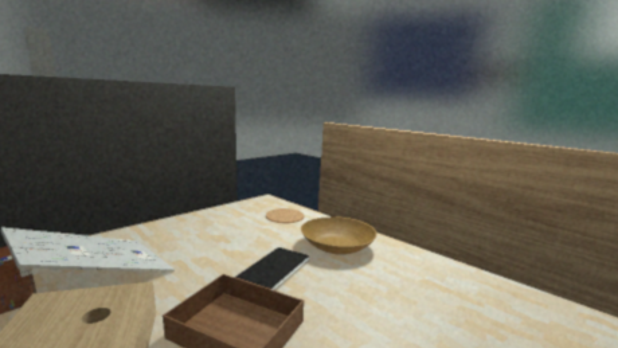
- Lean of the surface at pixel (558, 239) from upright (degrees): 0
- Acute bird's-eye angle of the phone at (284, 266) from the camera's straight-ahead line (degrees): 27
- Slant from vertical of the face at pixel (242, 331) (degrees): 90
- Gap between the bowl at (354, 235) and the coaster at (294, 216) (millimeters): 78
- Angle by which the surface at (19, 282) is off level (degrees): 90
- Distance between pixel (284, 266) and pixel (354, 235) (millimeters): 188
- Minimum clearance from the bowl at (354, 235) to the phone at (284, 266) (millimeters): 21
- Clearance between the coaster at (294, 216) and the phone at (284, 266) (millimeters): 137
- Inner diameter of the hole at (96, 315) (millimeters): 27
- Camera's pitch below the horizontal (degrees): 13
